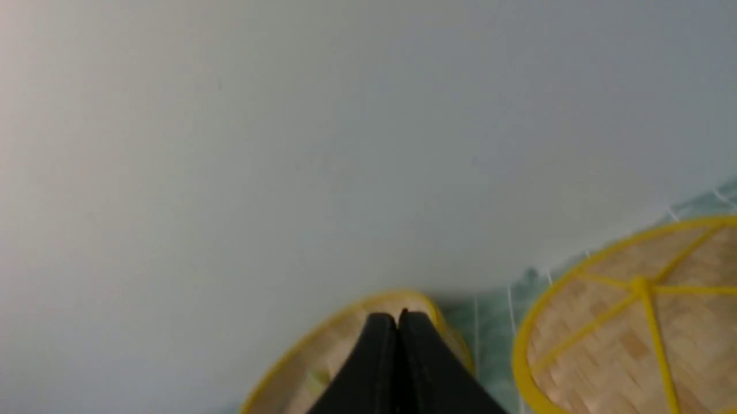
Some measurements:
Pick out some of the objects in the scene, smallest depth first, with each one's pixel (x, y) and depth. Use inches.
- yellow woven basket: [647, 323]; 15.9 in
- yellow woven basket: [299, 378]; 25.9 in

